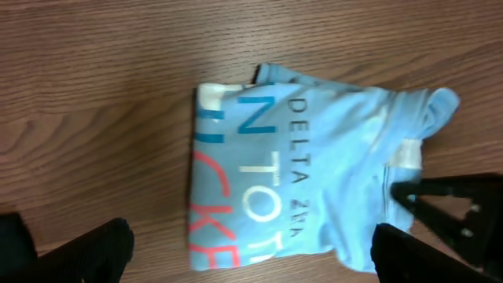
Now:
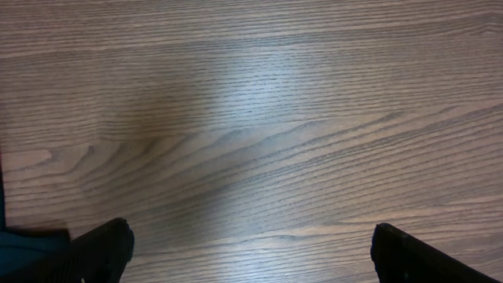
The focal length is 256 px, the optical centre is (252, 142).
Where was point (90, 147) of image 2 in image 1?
[28, 122]
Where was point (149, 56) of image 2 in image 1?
[81, 15]
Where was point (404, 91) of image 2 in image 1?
[371, 40]
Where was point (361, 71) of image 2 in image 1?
[324, 20]
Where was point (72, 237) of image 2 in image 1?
[25, 220]
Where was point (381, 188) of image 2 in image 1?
hidden
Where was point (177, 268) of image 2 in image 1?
[143, 242]
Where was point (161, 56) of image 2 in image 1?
[95, 14]
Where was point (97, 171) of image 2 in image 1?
[41, 148]
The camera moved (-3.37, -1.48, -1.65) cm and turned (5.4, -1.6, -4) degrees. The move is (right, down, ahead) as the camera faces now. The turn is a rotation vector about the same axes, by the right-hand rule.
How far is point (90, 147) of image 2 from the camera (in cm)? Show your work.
In image 1: (28, 122)
Lens distortion: small
Corrected for the turn = (28, 122) rotated by (-5.4, 1.6, 4) degrees = (43, 131)
Disparity in x = 43 − 90 = -47 px
Pixels from centre = 43 − 252 = -209 px
Depth = (focal length × move right − pixels from centre × move ahead) / disparity = (256 × (-3.37) − (-209) × (-1.65)) / (-47) = (-862.72 − 344.85) / (-47) = -1207.57 / (-47) = 25.7 cm
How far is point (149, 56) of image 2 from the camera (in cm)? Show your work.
In image 1: (81, 15)
Lens distortion: small
Corrected for the turn = (81, 15) rotated by (-5.4, 1.6, 4) degrees = (106, 35)
Disparity in x = 106 − 149 = -43 px
Pixels from centre = 106 − 252 = -146 px
Depth = (focal length × move right − pixels from centre × move ahead) / disparity = (256 × (-3.37) − (-146) × (-1.65)) / (-43) = (-862.72 − 240.9) / (-43) = -1103.62 / (-43) = 25.7 cm
